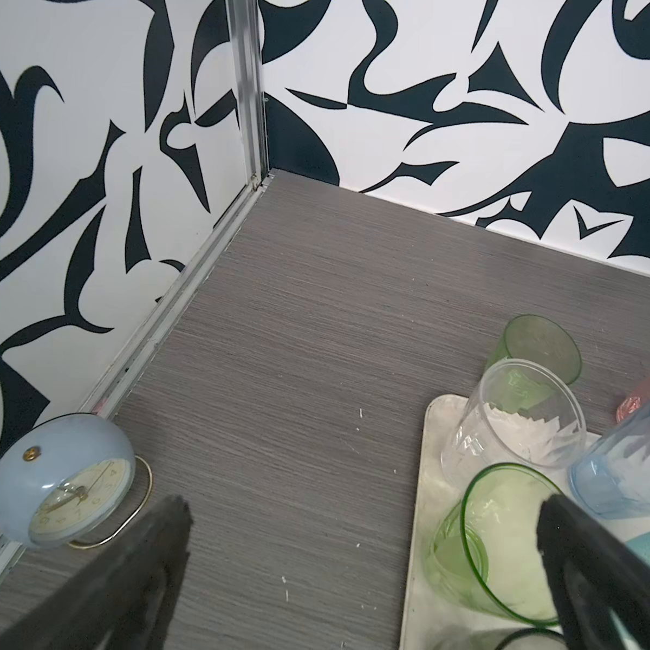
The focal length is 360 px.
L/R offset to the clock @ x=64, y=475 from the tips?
8.1in left
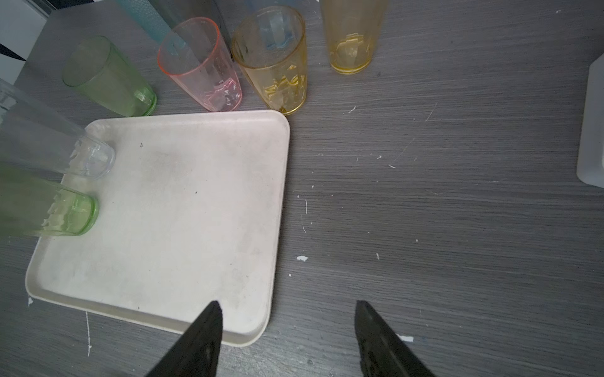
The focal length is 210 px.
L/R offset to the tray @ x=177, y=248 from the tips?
6.1in left
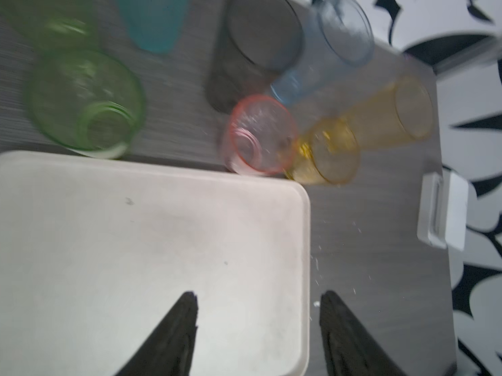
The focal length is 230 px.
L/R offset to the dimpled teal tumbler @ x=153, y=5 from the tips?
3.9in left
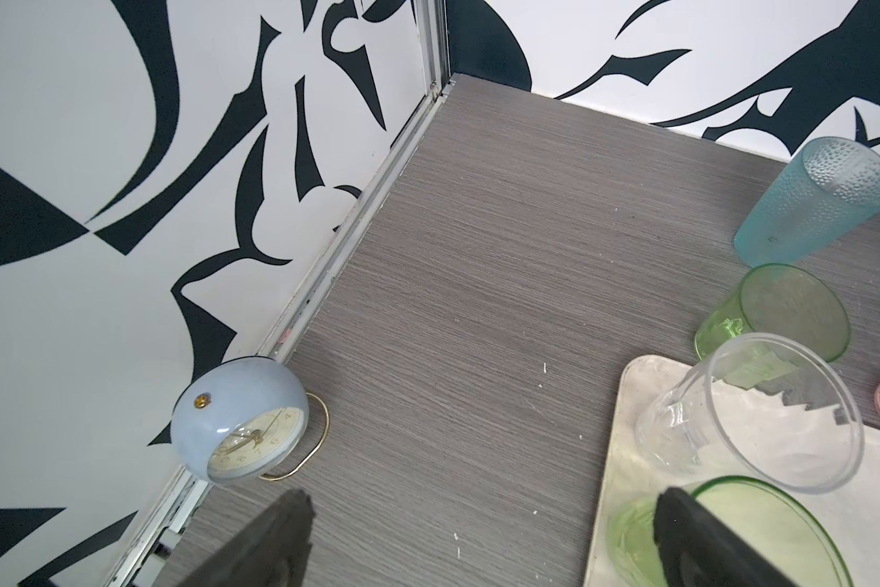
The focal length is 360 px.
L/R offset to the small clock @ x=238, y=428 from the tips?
6.6in left
